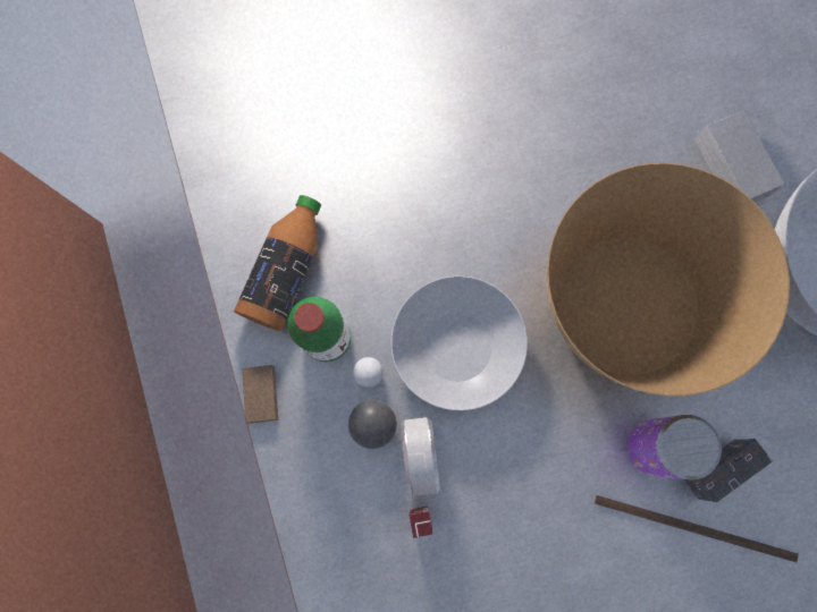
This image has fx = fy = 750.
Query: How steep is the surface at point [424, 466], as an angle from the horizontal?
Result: Around 15 deg
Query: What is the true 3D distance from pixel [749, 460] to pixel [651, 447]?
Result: Around 12.6 centimeters
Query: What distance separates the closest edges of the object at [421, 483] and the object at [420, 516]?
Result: Around 1.5 centimeters
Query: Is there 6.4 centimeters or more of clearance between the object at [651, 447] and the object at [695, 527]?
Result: No
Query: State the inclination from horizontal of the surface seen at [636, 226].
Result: Around 75 deg
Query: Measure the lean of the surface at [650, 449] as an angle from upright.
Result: Around 0 deg
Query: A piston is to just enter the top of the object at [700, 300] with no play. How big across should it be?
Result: Around 24.2 centimeters
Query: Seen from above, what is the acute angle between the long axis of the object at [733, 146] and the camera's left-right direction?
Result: Around 67 deg
